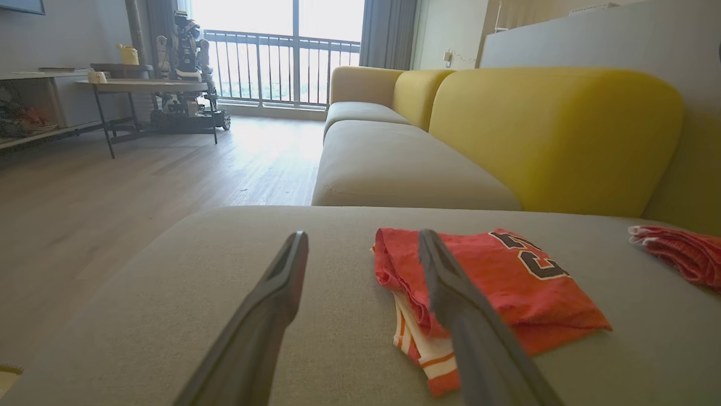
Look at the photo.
Of the two, the balcony railing @ 279,68 and the table @ 144,85, the farther is the balcony railing.
The distance from the camera to the point at 388,344 is 262 mm.
From where the picture was taken, the point at 379,239 is about 362 mm away.
